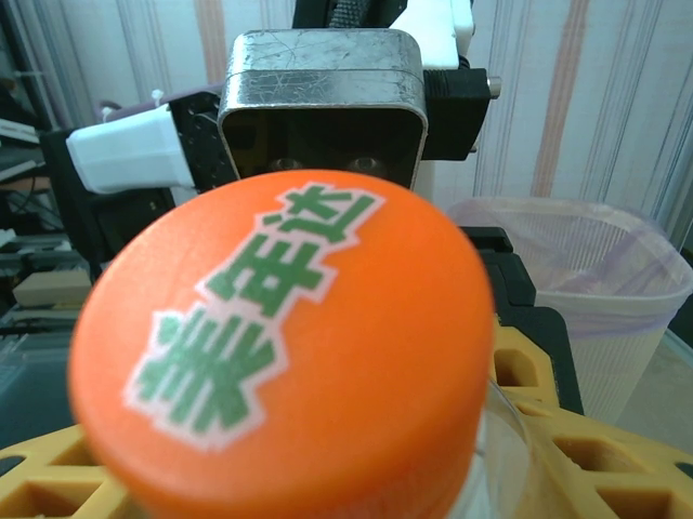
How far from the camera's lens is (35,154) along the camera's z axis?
597 millimetres

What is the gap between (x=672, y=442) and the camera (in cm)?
59.2

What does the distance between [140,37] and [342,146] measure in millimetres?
649

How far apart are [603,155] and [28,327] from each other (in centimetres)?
113.3

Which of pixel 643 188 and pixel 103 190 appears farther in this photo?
pixel 643 188

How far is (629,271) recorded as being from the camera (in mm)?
525

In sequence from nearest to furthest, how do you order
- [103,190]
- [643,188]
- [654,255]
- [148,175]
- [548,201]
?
1. [148,175]
2. [103,190]
3. [654,255]
4. [548,201]
5. [643,188]

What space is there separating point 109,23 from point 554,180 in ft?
2.396

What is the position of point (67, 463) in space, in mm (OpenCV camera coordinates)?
(-42, 31, 64)

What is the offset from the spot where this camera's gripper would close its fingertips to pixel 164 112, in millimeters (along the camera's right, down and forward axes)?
(-116, -126, 178)

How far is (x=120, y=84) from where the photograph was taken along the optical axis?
627mm

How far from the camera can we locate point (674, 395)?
2.187 ft

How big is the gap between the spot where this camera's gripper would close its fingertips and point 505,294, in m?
0.061

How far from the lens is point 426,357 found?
47 mm

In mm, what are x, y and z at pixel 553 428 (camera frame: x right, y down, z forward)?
(36, 30, 73)

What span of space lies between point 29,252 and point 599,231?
1292mm

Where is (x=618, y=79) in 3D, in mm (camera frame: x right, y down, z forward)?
(428, -277, 658)

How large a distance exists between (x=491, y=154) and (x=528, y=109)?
0.087 m

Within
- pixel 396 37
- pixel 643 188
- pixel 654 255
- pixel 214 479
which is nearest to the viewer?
pixel 214 479

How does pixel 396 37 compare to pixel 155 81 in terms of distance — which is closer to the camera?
pixel 396 37

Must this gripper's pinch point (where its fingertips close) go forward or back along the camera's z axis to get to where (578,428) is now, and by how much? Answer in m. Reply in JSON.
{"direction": "back", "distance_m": 0.021}

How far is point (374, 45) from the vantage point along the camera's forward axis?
89mm

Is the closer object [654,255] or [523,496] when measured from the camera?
[523,496]

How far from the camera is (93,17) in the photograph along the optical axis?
586 millimetres

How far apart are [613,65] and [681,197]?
27.1cm

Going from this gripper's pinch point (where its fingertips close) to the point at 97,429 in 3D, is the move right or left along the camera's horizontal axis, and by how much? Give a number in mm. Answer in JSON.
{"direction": "left", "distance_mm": 25}

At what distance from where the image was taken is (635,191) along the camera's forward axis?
2.437 feet
